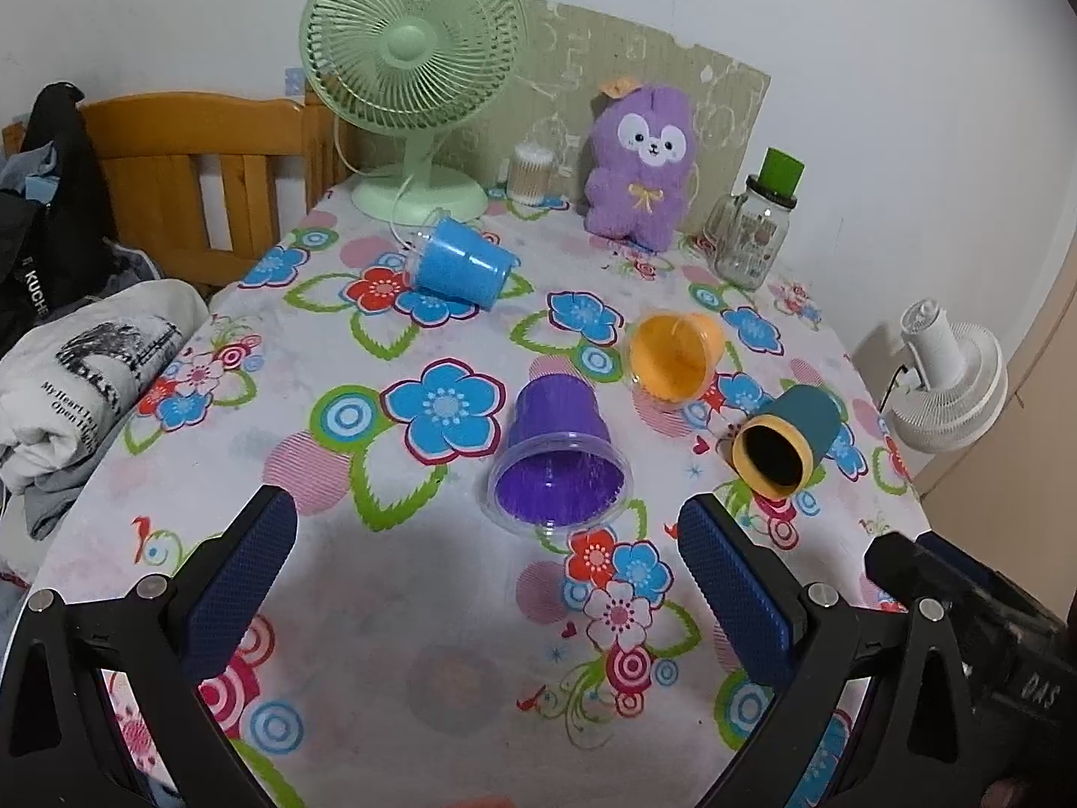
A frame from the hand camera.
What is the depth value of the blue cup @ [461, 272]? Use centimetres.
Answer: Approximately 37.8 cm
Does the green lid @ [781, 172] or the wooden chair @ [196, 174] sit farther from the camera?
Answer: The wooden chair
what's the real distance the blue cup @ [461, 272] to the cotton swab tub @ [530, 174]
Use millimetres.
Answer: Approximately 280 mm
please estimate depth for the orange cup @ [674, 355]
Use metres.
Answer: Approximately 0.361 m
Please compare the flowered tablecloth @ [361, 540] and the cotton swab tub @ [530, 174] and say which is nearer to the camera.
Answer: The flowered tablecloth
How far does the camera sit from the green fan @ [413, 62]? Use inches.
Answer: Approximately 13.9 in
